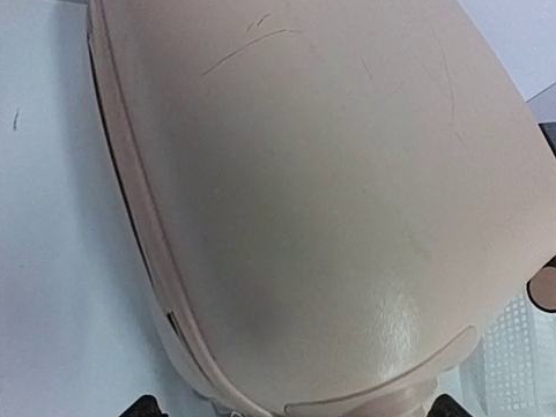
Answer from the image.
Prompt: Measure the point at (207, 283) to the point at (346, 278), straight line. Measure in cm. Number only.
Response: 6.3

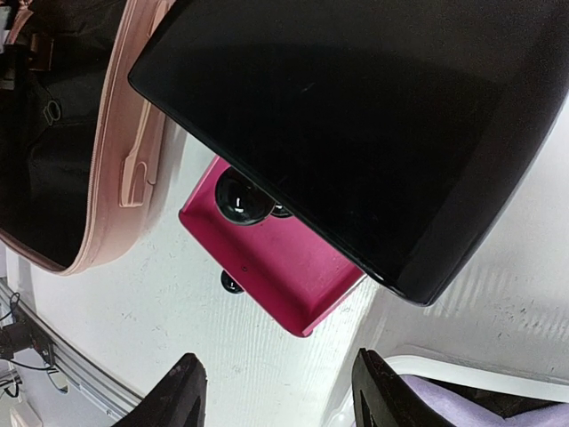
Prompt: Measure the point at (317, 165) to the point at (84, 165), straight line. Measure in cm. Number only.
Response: 39.7

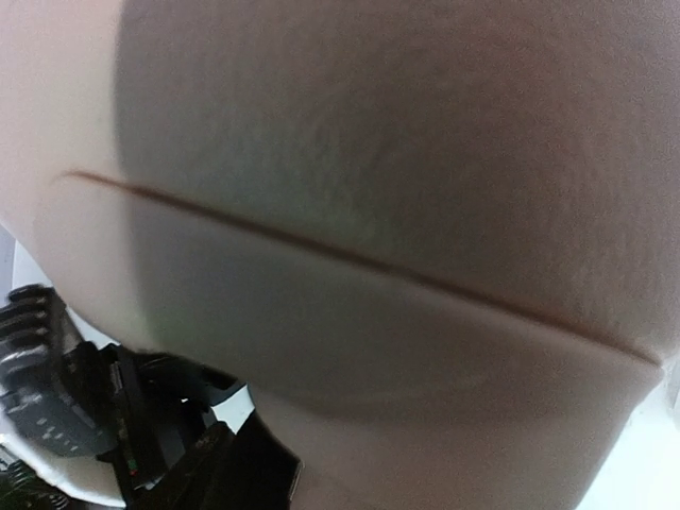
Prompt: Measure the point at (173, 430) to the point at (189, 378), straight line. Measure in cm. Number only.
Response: 2.8

